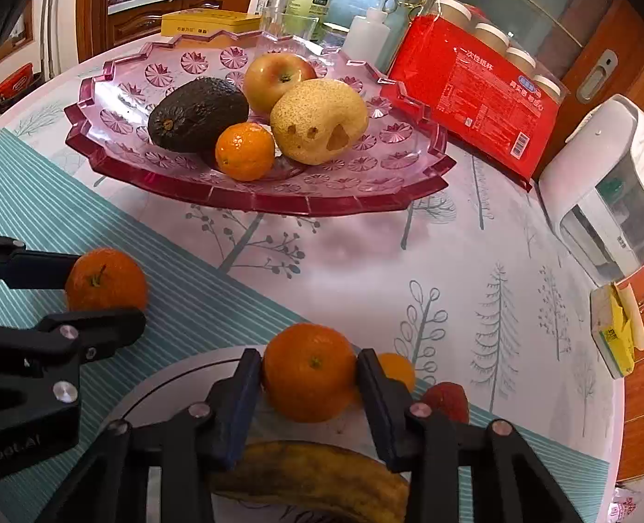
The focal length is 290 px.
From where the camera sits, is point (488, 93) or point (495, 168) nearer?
point (488, 93)

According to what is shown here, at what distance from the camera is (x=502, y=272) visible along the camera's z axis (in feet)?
0.795

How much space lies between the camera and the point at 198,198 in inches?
3.48

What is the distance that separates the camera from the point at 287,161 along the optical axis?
0.217 meters

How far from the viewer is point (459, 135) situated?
337mm

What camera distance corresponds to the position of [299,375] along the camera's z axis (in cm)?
10.5

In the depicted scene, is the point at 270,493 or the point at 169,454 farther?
the point at 270,493

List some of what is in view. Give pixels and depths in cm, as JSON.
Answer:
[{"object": "white plate", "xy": [159, 380], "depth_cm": 11.4}]

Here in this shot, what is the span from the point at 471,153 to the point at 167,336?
449mm

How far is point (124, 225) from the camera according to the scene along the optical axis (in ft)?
0.489

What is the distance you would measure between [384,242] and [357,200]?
95 mm

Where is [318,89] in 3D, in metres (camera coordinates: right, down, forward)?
(-0.001, -0.120, 0.171)

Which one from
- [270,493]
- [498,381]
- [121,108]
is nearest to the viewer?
[270,493]

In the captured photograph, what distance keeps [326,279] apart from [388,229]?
74 mm

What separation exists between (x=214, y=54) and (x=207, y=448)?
31.6cm

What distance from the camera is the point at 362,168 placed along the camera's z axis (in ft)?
0.668

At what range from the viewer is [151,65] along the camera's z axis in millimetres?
171

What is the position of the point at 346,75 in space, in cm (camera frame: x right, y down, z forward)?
(2.8, -19.7, 25.1)
